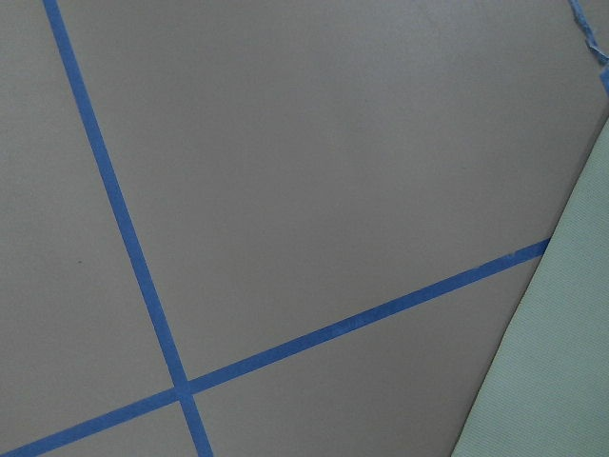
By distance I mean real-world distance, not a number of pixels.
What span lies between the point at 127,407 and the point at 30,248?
0.14 m

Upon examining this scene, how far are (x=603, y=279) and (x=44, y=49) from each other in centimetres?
47.1

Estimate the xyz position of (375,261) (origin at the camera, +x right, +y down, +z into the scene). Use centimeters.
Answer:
(5.4, 2.4, 33.9)

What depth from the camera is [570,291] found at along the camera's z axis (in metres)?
0.34

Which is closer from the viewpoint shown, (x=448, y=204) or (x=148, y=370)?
(x=148, y=370)

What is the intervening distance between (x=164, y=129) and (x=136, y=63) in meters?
0.06

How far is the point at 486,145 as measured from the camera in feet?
1.16

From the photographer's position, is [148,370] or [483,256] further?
[483,256]

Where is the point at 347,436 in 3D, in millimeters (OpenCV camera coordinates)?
(32, 151, 324)

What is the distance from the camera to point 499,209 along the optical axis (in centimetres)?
34.8

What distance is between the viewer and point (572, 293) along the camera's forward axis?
13.41 inches

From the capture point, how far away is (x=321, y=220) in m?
0.34

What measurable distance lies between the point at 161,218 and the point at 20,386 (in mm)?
155

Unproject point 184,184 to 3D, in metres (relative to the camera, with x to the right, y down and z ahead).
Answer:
(-0.092, -0.035, 0.336)

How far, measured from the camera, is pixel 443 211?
1.134ft

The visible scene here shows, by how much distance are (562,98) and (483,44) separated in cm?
7.9

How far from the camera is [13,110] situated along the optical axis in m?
0.34

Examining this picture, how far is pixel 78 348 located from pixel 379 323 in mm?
221

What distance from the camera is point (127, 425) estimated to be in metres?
0.32

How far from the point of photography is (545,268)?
0.34 metres
